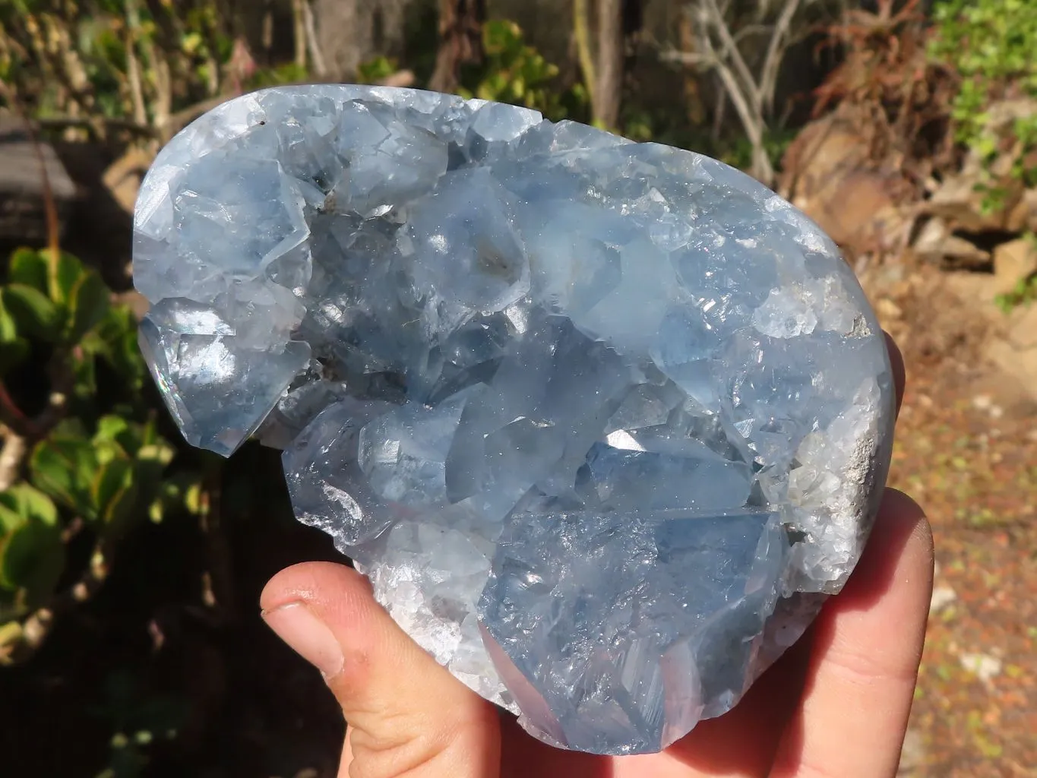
Q: Please give distance of the green leaf at [65, 471] from the spot at [581, 361]. In centimetres, please.
A: Approximately 27.9 cm.
Q: depth check: the spot at [581, 361] vs the spot at [149, 564], which is farther
A: The spot at [149, 564].
Q: Tell me the distance from the viewpoint to the green leaf at [65, 471]. In centimetres, please.
A: Approximately 54.3 cm.
Q: Compute the depth of the spot at [686, 351] in camera coordinates. In centimetres, please.
A: Approximately 37.0 cm.
Q: Find the depth of the spot at [754, 548]. In centimetres, please.
A: Approximately 36.5 cm.
